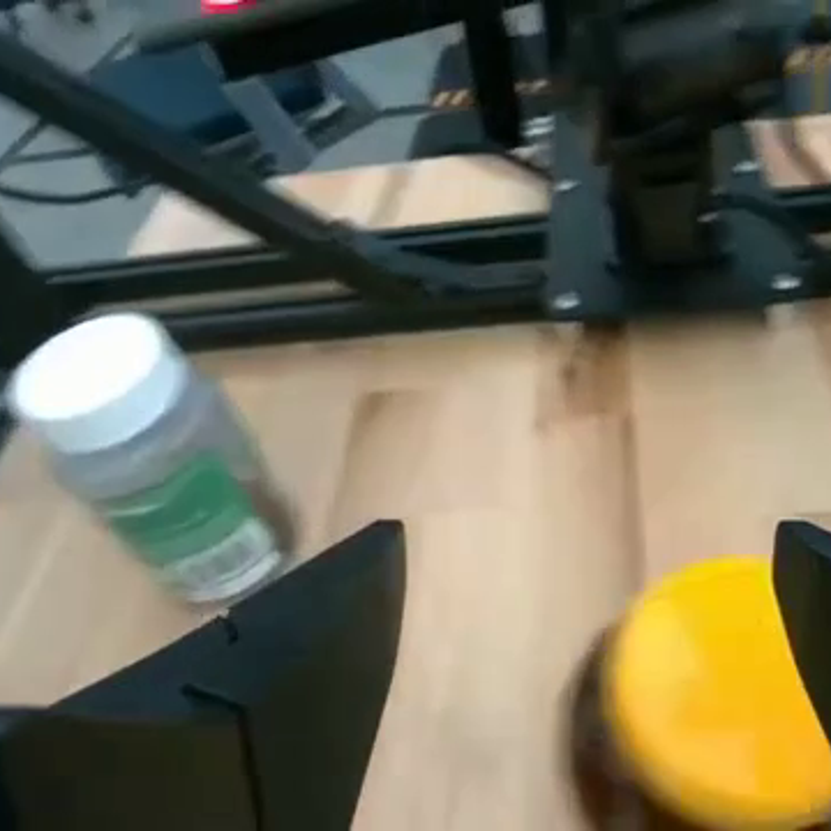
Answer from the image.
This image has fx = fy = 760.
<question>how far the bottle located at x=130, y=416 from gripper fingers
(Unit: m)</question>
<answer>0.198 meters</answer>
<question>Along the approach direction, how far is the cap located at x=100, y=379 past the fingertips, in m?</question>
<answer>0.139 meters</answer>
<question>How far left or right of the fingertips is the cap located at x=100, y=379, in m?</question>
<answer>0.151 meters to the left</answer>
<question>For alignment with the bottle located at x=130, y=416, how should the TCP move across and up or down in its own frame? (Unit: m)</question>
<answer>0.142 meters to the left; 0.031 meters down</answer>
